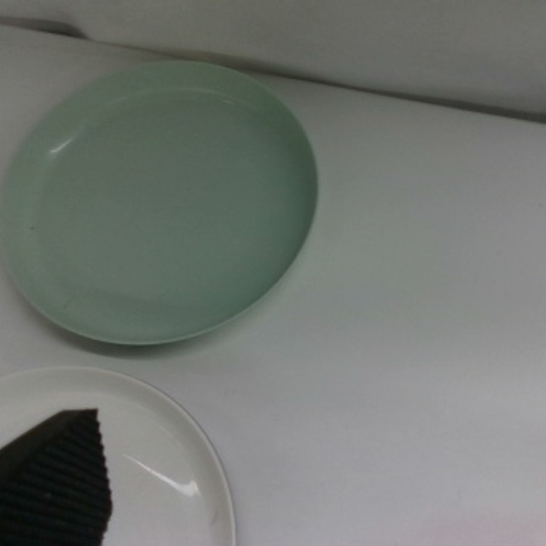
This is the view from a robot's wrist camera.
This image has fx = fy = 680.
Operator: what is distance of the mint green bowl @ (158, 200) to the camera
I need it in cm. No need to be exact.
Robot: Looks like 44cm.
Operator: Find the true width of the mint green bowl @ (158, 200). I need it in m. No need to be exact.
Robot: Something like 0.20m.
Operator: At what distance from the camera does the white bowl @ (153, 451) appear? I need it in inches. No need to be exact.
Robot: About 15in from the camera.
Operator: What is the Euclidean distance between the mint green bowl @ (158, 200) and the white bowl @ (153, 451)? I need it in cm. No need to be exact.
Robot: 16cm
